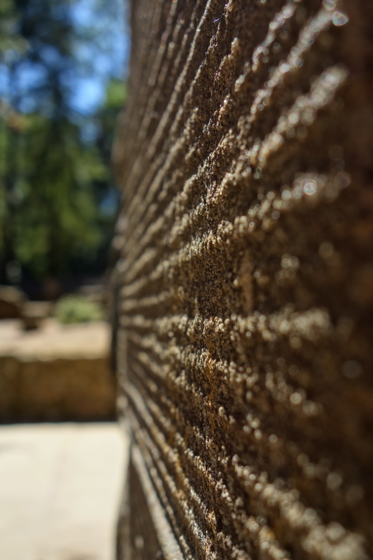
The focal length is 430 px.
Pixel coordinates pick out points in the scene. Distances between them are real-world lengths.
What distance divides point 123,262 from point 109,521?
2.11 metres

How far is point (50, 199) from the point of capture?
58.5ft

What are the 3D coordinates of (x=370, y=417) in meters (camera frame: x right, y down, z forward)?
(0.19, 0.14, 0.43)

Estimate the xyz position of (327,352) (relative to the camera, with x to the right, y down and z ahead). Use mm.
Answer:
(157, 81, 475)

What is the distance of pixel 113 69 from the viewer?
20453 mm

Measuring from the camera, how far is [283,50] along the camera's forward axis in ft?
1.94

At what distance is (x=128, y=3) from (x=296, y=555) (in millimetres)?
3953

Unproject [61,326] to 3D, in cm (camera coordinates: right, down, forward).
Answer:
(-241, 90, 825)

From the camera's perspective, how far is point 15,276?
18594 millimetres

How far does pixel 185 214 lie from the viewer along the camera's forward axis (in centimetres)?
118

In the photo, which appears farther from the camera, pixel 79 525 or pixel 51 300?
pixel 51 300

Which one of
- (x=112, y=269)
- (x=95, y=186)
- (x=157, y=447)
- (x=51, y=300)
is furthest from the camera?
(x=95, y=186)

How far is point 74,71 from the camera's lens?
61.1 feet

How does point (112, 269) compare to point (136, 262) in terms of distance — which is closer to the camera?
point (136, 262)

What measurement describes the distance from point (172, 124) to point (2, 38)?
15284 mm

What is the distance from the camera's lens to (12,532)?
10.0 feet

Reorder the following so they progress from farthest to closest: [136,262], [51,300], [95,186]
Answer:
[95,186], [51,300], [136,262]

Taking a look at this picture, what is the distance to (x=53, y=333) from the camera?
6.99 metres

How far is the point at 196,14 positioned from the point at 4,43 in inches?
599

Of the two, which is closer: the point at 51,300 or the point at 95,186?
the point at 51,300

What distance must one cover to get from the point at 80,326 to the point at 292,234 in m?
7.62

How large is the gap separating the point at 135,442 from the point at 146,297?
82 cm

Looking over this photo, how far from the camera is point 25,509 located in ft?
11.0
